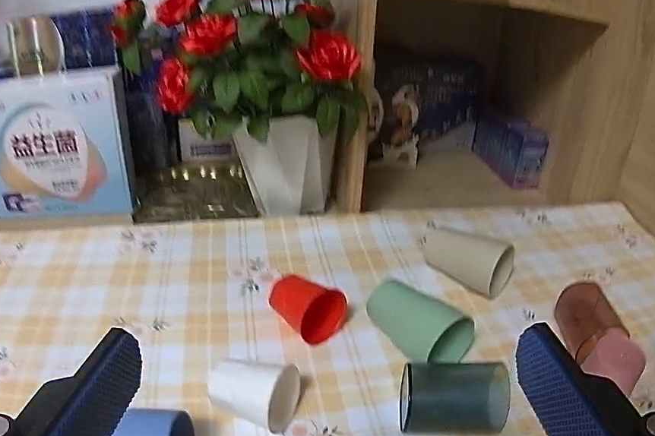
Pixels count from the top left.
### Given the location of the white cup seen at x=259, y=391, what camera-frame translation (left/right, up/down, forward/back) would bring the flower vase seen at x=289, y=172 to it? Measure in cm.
0 left; 19 down; 31 back

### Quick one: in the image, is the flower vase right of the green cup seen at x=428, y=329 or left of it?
left

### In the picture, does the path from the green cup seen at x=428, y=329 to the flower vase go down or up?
up

